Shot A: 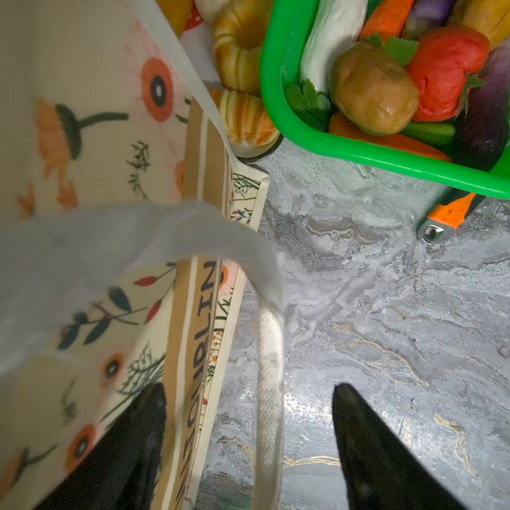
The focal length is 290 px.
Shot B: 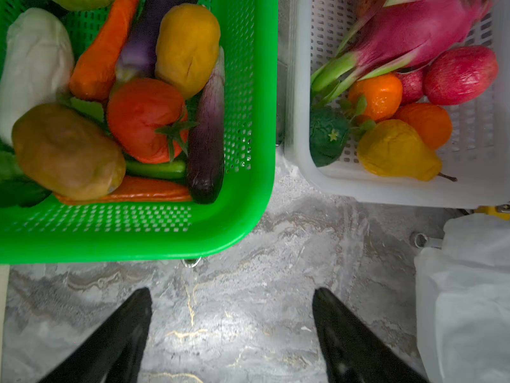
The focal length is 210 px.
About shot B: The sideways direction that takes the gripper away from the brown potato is right.
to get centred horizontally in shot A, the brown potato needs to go left.
